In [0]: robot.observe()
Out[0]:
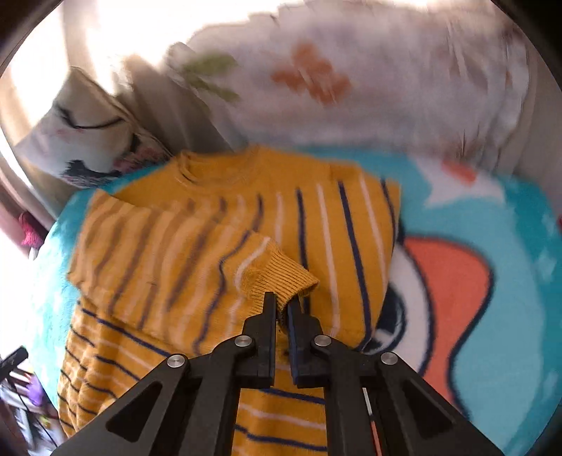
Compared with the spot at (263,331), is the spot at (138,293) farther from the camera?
yes

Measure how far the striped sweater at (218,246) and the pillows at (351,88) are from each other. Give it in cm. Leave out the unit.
21.3

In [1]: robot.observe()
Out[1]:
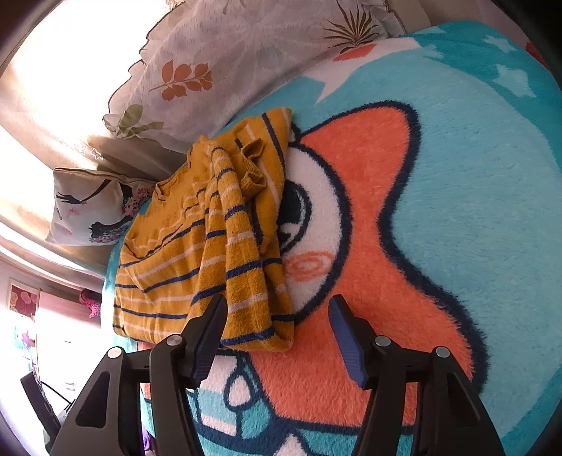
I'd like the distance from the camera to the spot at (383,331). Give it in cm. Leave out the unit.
10.3

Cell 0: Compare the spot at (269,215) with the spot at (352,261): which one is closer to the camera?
spot at (352,261)

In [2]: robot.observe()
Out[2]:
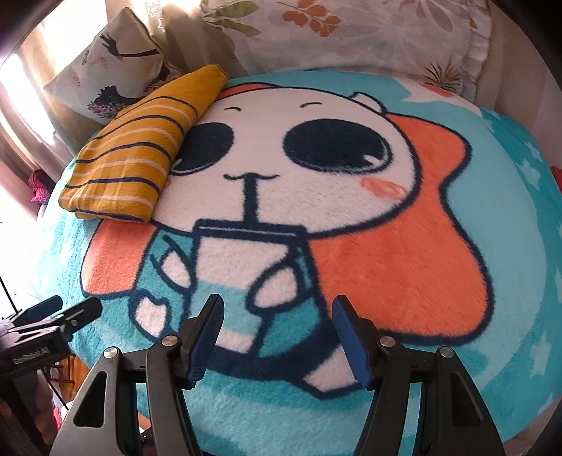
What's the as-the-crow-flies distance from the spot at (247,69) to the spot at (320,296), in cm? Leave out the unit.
42.6

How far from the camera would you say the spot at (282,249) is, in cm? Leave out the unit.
15.7

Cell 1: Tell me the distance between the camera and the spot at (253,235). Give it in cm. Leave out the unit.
14.8

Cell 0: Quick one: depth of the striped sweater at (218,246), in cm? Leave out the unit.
18.5

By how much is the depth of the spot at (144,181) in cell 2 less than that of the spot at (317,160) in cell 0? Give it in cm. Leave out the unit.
4.9

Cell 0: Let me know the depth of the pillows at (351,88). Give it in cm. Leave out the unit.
17.8

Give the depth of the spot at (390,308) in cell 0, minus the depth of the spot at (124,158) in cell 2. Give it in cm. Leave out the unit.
-3.5

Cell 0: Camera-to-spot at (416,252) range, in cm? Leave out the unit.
17.2

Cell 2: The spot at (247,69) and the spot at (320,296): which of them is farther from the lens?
spot at (247,69)

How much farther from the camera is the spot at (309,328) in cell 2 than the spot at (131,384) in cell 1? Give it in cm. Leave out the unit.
7.8

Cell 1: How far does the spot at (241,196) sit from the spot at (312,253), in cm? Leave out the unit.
6.7

